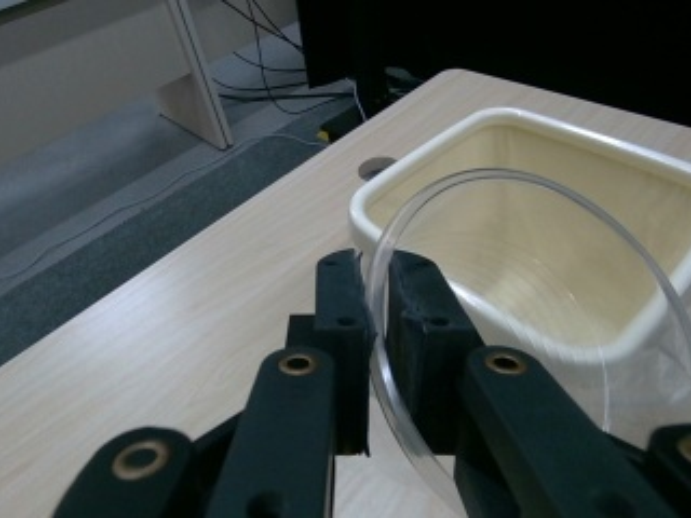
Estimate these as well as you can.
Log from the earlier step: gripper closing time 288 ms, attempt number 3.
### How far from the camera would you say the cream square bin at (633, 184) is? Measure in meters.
That's 0.281 meters.

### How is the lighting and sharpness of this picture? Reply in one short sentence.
The picture is a little soft, with a bright tabletop and a dim background.

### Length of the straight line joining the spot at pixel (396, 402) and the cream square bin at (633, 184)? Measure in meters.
About 0.264 meters apart.

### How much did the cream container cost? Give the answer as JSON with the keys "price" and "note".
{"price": null, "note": "can't tell from the photo"}

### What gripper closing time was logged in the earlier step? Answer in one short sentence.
The logged gripper closing time was 288 ms.

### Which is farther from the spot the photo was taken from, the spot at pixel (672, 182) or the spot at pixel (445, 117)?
The spot at pixel (445, 117) sits farther back.

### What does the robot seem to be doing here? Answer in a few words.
Handling a clear plastic cup or container

